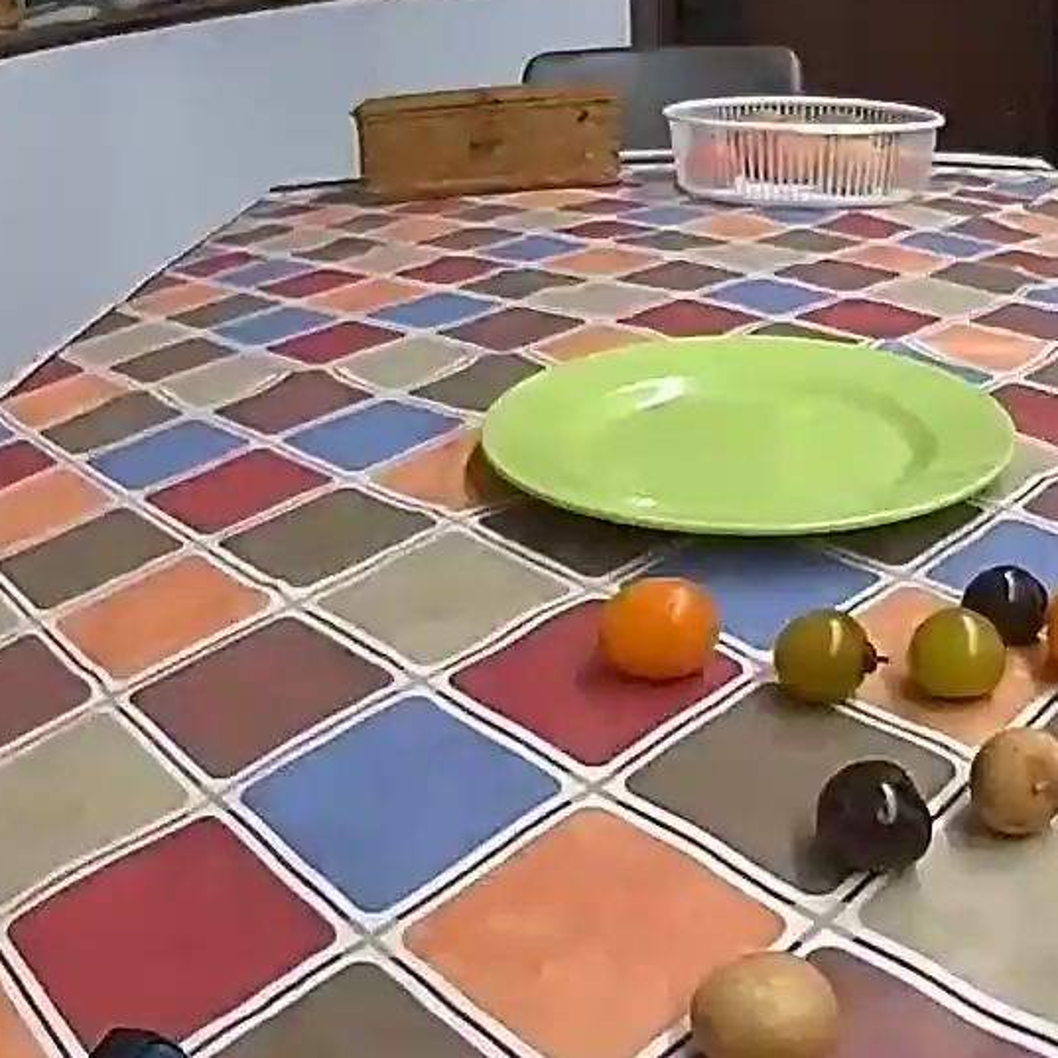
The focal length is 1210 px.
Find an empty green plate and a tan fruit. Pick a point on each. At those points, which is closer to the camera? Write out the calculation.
Empty green plate: pixel (747, 434), depth ≈ 51.4 cm
Tan fruit: pixel (767, 1019), depth ≈ 22.6 cm
Comparison: 22.6 < 51.4
Answer: tan fruit
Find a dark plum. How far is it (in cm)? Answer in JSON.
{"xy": [875, 818], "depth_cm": 28.0}
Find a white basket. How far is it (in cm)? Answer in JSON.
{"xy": [802, 148], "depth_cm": 98.1}
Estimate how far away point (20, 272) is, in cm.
144.2
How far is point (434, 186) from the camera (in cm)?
106.2
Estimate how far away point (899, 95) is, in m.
2.388
